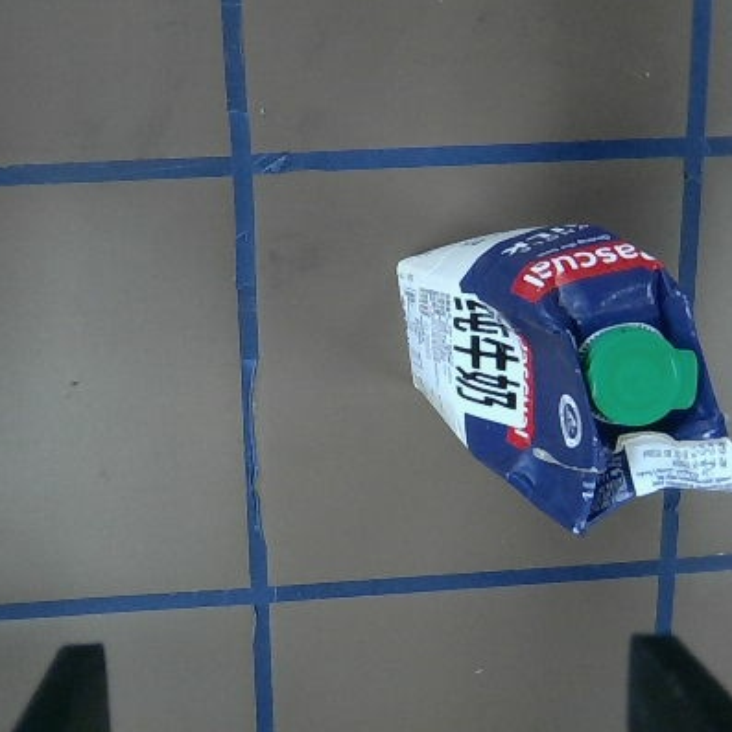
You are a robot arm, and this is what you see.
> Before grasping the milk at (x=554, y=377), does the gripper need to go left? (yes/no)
No.
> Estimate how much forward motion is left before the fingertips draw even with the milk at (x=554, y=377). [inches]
Approximately 5.3 in.
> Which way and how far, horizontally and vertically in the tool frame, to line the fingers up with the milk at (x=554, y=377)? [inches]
Right 2.9 in, then up 1.4 in.
